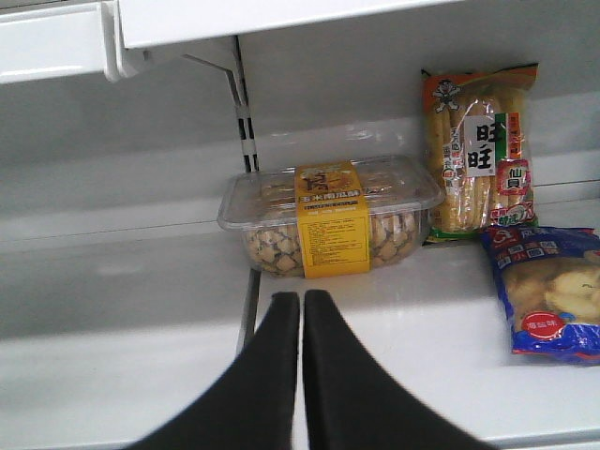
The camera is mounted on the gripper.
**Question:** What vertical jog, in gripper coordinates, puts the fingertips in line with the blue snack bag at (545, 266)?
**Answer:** down 5.2in

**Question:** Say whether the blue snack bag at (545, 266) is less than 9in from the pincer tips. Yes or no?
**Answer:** no

